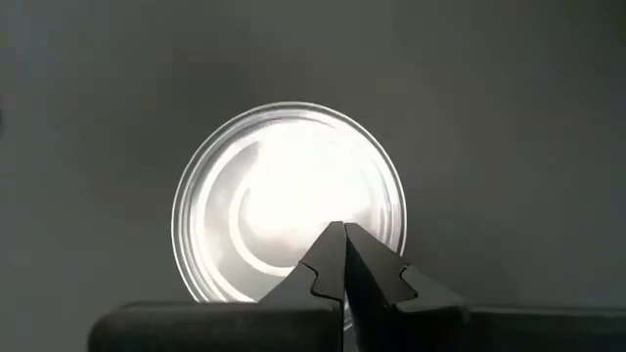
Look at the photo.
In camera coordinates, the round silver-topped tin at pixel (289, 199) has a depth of 132 mm.
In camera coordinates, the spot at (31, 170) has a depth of 169 mm.
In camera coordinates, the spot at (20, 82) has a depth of 181 mm.
